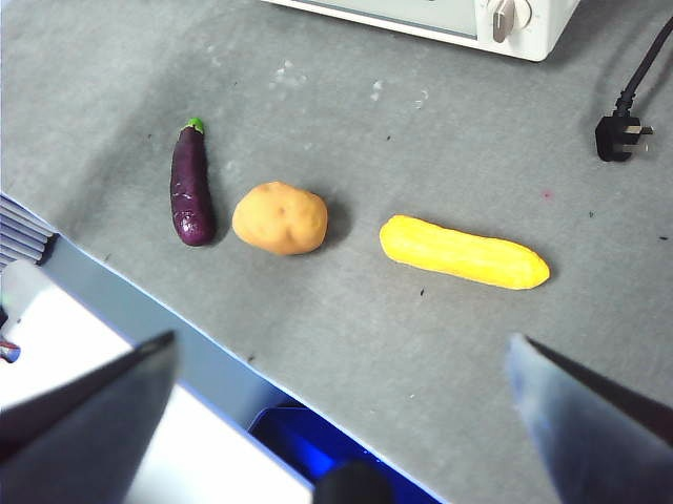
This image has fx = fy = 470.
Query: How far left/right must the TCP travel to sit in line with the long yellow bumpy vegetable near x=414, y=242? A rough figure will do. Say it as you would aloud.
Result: Right: six centimetres
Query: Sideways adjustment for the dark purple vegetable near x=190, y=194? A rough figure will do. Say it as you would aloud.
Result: Left: fifteen centimetres
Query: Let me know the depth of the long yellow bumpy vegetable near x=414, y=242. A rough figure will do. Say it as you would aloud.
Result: Thirty-eight centimetres
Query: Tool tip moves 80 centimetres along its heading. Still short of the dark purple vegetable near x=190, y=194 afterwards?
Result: No
